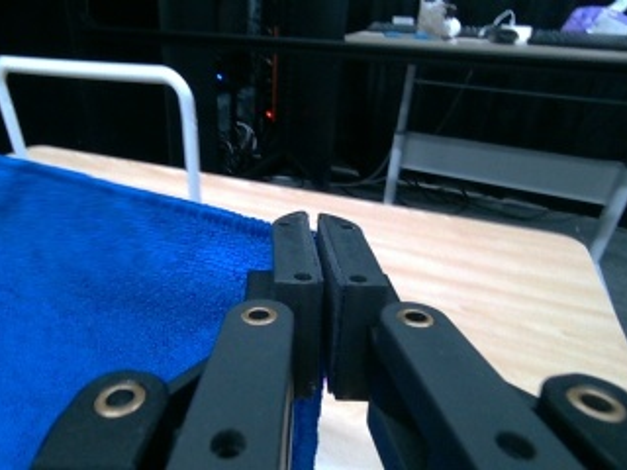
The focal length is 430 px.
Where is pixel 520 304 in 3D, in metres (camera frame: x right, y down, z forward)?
(0.176, 0.060, 0.381)

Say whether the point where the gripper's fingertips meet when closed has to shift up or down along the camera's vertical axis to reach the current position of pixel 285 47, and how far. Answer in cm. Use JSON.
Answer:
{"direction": "up", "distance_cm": 48.7}

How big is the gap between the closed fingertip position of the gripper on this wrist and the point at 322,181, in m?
1.64

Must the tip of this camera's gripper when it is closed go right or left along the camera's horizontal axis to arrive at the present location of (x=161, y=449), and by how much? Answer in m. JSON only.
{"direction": "left", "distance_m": 0.019}

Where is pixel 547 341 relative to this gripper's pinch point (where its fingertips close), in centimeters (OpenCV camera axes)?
(18.0, 7.6, 23.0)

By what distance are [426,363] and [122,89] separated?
1.68 metres

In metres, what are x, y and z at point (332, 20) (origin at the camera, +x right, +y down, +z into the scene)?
(0.063, -0.760, 1.512)

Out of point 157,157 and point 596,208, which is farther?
point 596,208

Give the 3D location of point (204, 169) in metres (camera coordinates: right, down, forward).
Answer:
(-0.444, -0.267, 1.702)

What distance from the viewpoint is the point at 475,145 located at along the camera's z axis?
1.61m

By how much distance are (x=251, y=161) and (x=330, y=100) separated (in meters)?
0.56

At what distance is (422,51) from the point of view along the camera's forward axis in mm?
1006

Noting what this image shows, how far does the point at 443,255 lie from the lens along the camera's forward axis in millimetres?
443

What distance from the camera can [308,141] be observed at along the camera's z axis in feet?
6.13

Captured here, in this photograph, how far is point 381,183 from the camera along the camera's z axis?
2151mm

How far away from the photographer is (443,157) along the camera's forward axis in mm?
1662

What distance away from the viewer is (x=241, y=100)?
1.96 m

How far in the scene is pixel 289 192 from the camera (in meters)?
0.56

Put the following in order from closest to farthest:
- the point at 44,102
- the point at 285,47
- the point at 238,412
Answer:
the point at 238,412 → the point at 285,47 → the point at 44,102

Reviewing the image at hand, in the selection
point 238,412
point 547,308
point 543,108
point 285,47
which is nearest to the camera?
point 238,412

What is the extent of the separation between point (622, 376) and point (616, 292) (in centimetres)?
141.8

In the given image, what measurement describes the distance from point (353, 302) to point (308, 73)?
1.83 meters

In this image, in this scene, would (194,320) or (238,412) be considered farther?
(194,320)

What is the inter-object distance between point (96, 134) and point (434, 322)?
5.487 feet

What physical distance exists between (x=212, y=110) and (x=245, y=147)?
13.87 inches

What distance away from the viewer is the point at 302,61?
5.959 feet

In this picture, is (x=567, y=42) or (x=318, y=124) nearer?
(x=567, y=42)
